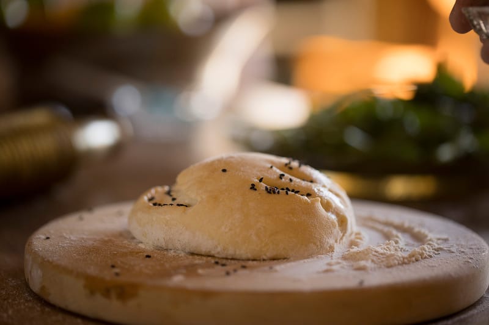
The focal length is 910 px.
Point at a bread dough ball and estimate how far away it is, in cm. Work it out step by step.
Location: (246, 210)
Edges: (130, 213), (352, 210)
Size in pixels = sqrt((352 - 130)^2 + (213 - 210)^2) = 222 px
Actual size ≈ 13.5 cm
Depth = focal length * actual size / size in pixels = 910 * 13.5 / 222 = 55.3 cm
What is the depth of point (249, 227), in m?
0.53
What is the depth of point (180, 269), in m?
0.51
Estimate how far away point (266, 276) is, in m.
0.50
